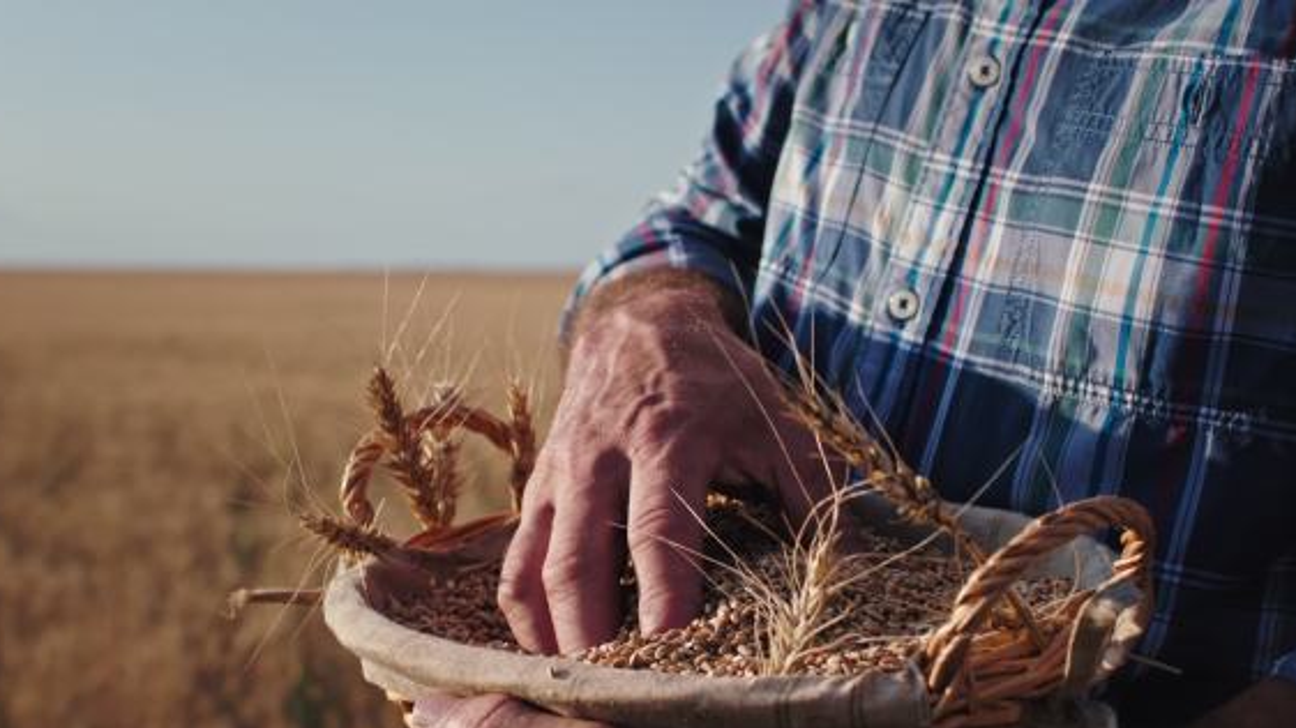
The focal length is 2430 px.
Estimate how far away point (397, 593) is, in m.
1.131
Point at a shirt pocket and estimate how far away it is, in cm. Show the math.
Location: (1191, 233)
Opposite edges: (1126, 408), (1255, 63)
Span in the image = sqrt((1255 - 1126)^2 + (408 - 63)^2) = 368 px
Real span ≈ 17.0 cm
Depth = focal length * real span / span in the image = 2430 * 17.0 / 368 = 112.3 cm
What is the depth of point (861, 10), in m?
1.325
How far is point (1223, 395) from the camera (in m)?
1.108
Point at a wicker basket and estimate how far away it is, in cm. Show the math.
Location: (829, 726)
Opposite edges: (365, 671), (1098, 685)
Span in the image = sqrt((1098 - 365)^2 + (685 - 671)^2) = 733 px
Real span ≈ 27.7 cm
Depth = focal length * real span / span in the image = 2430 * 27.7 / 733 = 91.8 cm
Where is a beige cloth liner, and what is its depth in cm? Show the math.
Location: (773, 708)
Opposite edges: (365, 673), (1112, 722)
Span in the image = sqrt((1112 - 365)^2 + (722 - 673)^2) = 749 px
Real span ≈ 27.9 cm
Depth = focal length * real span / span in the image = 2430 * 27.9 / 749 = 90.5 cm
